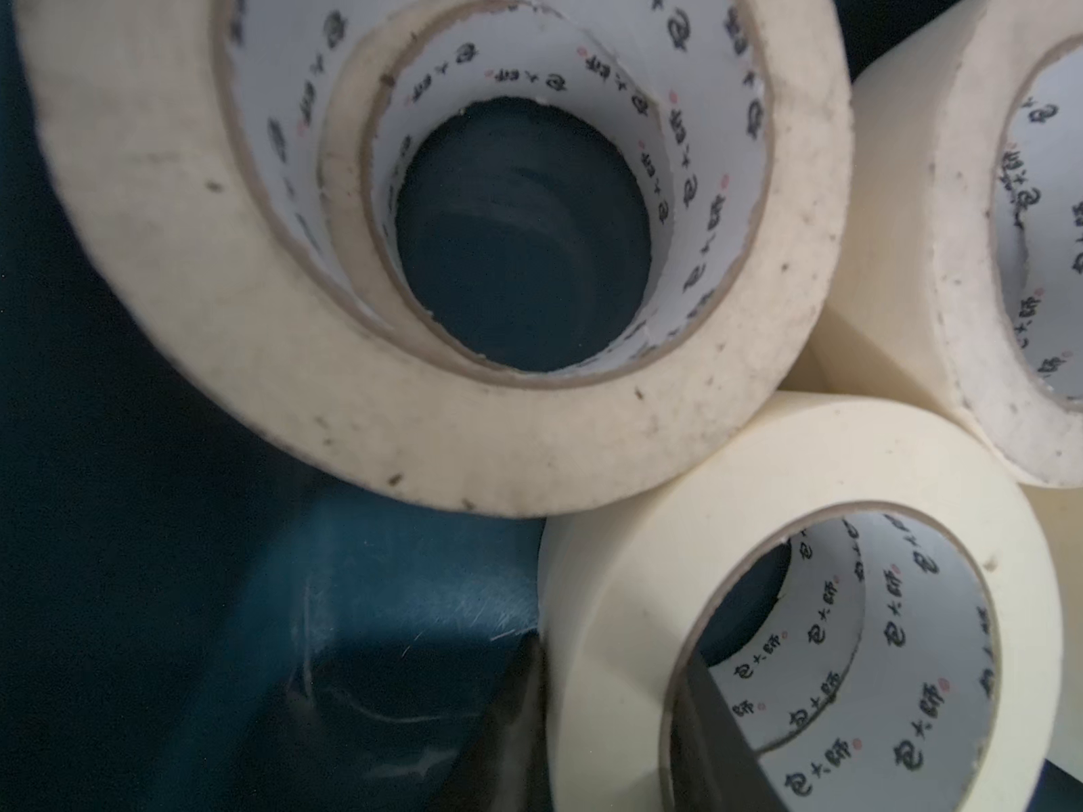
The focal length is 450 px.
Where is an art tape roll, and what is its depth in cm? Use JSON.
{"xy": [233, 122], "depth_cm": 5.6}
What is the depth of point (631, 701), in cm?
7.4
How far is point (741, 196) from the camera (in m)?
0.08
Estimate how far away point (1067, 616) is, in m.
0.13
